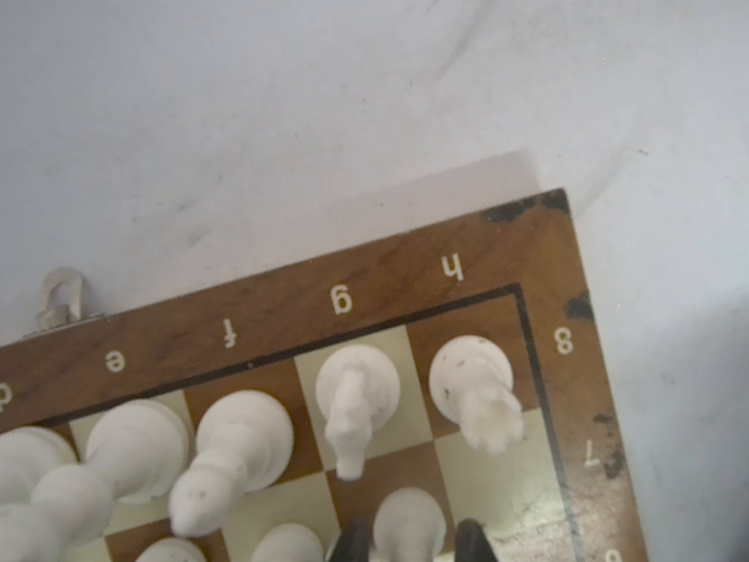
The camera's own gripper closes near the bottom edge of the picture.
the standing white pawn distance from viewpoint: 99 millimetres
